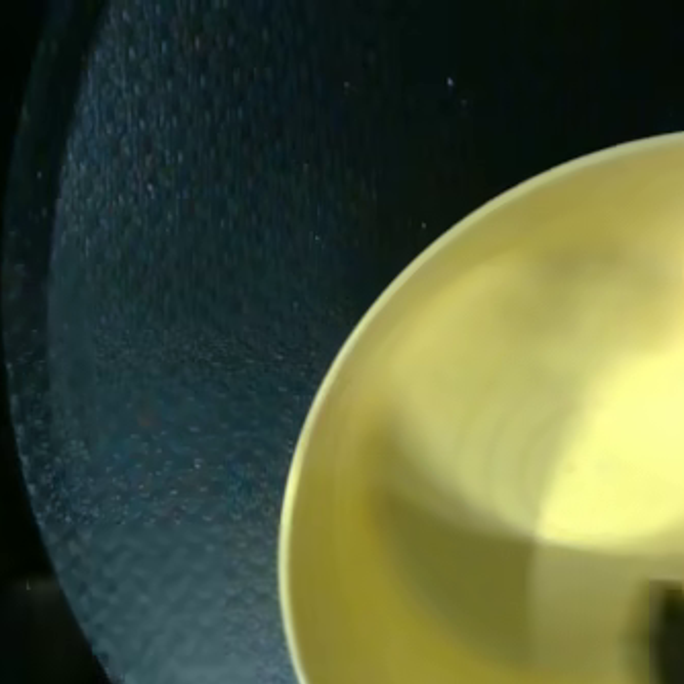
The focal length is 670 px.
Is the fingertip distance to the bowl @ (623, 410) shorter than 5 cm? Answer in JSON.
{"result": false}
